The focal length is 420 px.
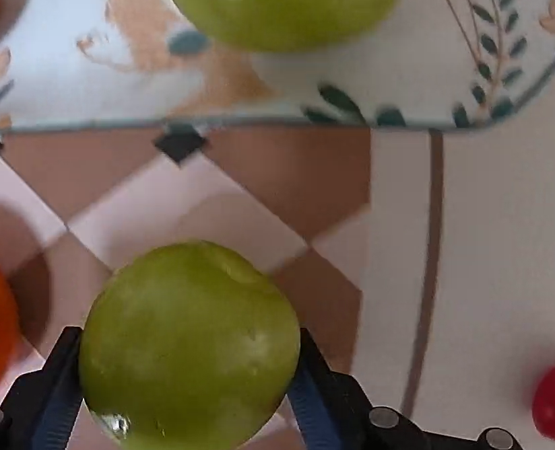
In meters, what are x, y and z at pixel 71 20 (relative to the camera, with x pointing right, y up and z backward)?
(-0.071, 0.076, -0.124)

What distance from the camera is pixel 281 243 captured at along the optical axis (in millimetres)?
129

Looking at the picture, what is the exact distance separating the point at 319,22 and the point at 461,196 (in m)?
0.072

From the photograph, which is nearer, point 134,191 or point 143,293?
point 143,293

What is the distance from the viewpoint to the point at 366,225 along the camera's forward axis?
12.8cm

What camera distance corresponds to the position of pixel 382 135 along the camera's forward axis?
0.127m

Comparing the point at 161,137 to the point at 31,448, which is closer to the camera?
the point at 31,448

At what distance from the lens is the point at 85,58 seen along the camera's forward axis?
122mm

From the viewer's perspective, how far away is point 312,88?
0.355 feet

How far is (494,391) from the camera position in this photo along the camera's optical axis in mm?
126

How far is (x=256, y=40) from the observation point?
93mm

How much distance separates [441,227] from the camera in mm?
126

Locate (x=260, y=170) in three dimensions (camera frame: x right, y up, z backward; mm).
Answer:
(-5, 17, -129)

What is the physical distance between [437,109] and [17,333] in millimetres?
150

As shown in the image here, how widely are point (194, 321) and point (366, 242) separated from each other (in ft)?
0.212

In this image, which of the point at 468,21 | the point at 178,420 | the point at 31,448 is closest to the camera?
the point at 31,448

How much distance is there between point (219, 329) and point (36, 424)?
4.2 centimetres

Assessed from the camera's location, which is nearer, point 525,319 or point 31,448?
point 31,448

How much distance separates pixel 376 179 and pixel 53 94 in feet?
0.351

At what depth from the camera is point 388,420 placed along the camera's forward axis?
0.076 metres

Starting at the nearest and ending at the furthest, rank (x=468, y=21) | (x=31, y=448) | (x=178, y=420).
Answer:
(x=31, y=448)
(x=178, y=420)
(x=468, y=21)

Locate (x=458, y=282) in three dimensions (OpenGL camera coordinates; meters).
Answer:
(0.060, -0.018, -0.126)

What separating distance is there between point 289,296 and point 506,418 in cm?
9.7
